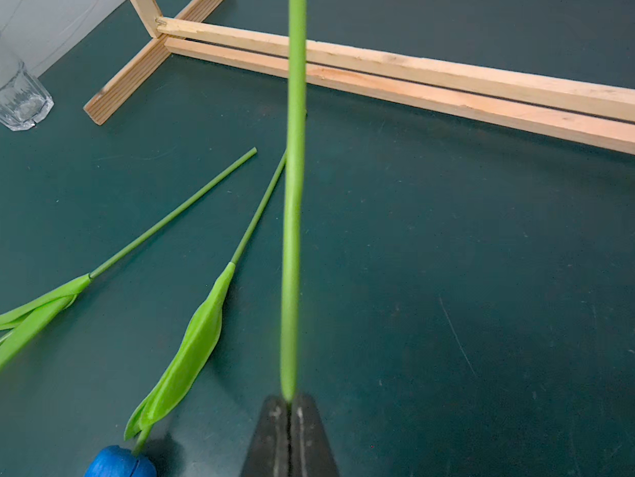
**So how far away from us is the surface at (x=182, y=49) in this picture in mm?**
421

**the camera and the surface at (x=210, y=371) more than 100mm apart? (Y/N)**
Y

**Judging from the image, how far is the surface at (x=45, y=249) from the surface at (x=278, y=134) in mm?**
252

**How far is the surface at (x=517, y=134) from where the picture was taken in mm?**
289

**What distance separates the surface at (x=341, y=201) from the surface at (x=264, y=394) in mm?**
147

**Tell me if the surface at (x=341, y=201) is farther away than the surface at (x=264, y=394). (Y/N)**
Y

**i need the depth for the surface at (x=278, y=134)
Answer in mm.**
332

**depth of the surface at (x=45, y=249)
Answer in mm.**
307

